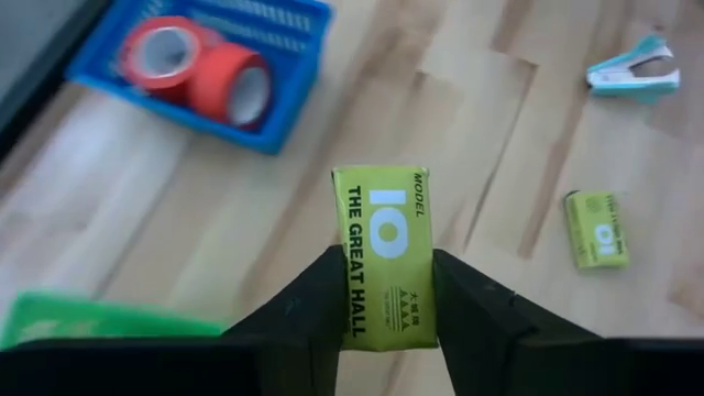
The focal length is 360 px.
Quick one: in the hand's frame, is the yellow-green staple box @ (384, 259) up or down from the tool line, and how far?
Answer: Approximately 0.7 cm up.
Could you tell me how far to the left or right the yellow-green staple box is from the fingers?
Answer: About 0.2 cm to the left, I think.
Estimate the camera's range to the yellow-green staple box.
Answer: Maybe 9.8 cm.
